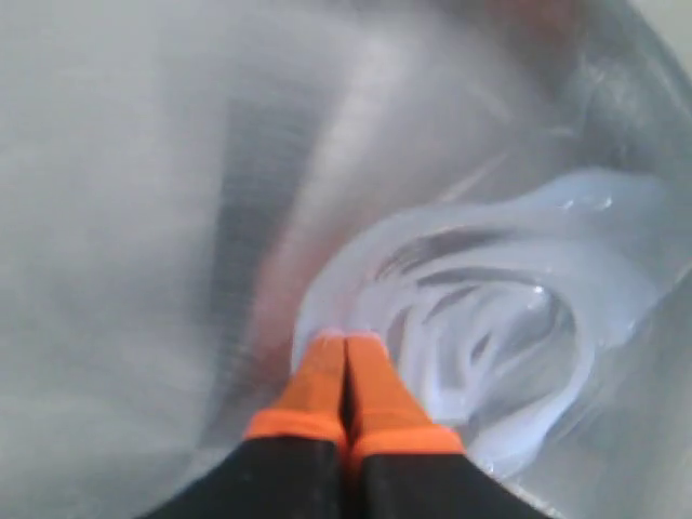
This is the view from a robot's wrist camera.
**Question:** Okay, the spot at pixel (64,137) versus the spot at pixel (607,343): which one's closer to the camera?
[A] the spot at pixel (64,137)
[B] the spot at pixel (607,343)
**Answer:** A

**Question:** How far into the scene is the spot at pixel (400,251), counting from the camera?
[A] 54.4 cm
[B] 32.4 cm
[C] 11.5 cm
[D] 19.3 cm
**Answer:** C

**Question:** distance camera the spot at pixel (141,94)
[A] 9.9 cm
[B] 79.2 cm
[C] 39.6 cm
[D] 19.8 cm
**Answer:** A

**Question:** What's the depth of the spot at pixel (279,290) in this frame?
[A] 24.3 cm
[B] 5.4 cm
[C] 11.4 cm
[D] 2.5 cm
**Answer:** C

